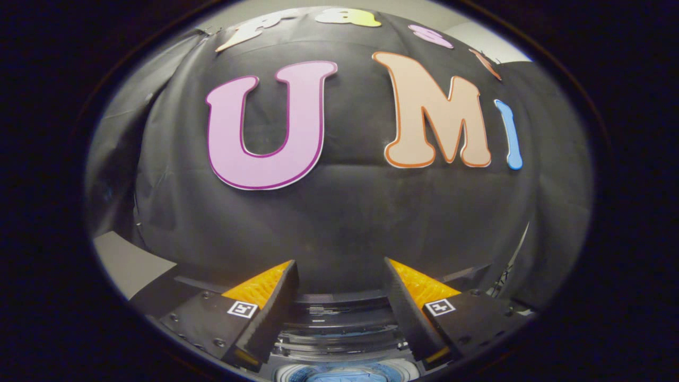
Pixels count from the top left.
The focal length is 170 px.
Question: Depth to the point at <304, 124>, please.
Answer: 0.290 meters.

Question: Check which of the point at <241, 192> and the point at <323, 271> is farther from the camera.
Answer: Farther: the point at <323, 271>

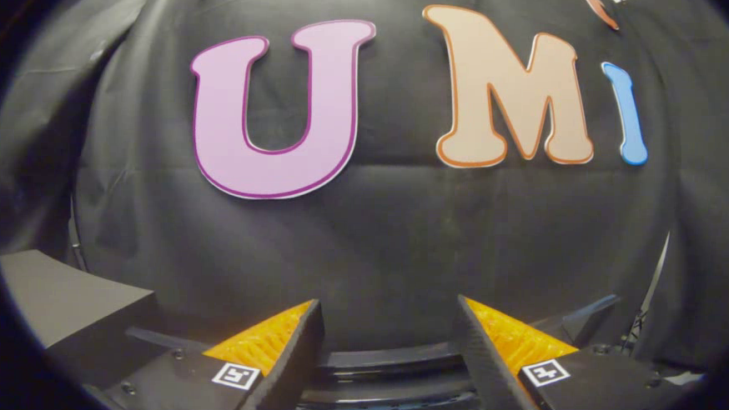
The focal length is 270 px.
Question: Depth to the black cloth wall @ <395, 239>, please.
Answer: 0.388 meters.

Question: Check which of the point at <555, 87> and the point at <598, 273> is farther from the camera.
Answer: Farther: the point at <598, 273>

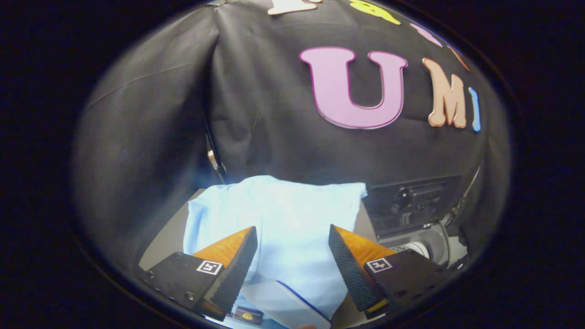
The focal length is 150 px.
Question: Depth to the point at <372, 71>, please.
Answer: 0.295 meters.

Question: Check which of the point at <244, 100> and the point at <318, 221> is farther from the camera.
Answer: Farther: the point at <244, 100>

